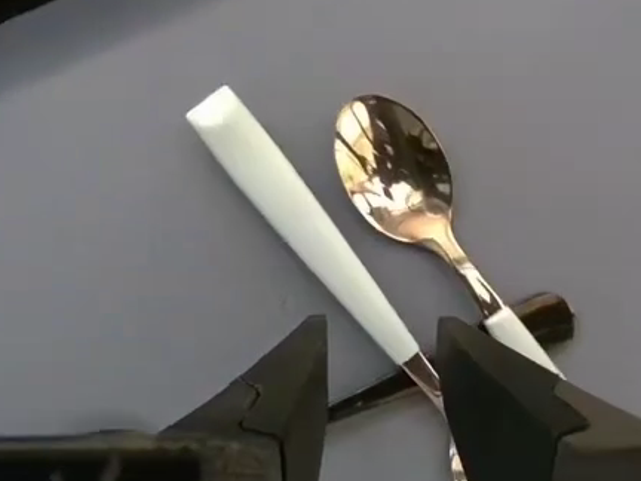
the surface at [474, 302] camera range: 138 millimetres.
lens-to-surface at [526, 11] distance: 142 millimetres.
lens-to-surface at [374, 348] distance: 138 millimetres.
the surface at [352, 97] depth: 141 millimetres.
